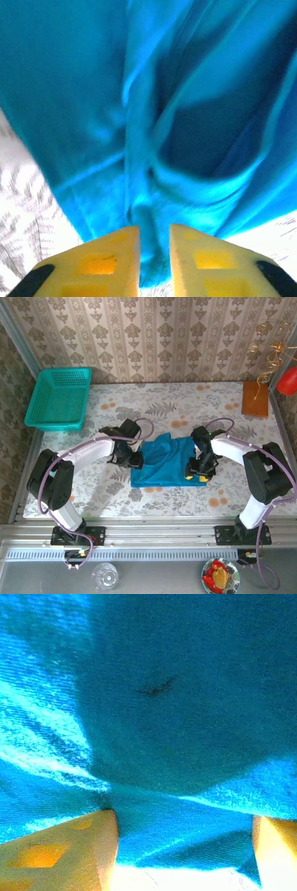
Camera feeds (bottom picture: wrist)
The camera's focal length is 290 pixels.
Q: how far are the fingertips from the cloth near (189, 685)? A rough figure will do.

That's about 5cm.

